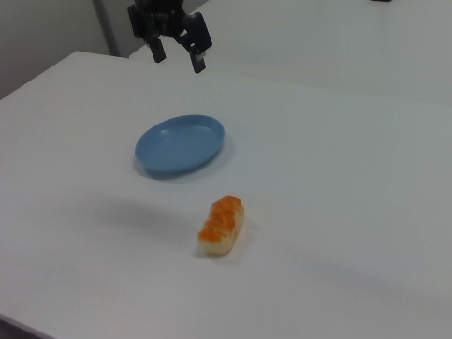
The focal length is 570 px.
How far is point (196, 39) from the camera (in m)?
0.885
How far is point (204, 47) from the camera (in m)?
0.899
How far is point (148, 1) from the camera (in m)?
0.859
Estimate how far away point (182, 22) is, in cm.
90.7
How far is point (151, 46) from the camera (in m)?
0.964
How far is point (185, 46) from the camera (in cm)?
90.9
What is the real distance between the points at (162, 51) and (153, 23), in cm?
8.5
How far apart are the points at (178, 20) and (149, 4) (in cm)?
5.0
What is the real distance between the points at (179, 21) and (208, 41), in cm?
5.5
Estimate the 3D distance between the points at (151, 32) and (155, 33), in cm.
1.5
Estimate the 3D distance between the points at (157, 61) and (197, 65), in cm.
9.5
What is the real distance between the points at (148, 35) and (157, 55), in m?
0.050
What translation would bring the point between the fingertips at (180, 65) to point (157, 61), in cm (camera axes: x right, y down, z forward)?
-4.2, -0.8, 1.4
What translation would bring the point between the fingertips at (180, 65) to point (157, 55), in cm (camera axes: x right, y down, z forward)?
-4.1, -1.7, 1.1
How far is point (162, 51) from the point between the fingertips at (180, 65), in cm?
4.6
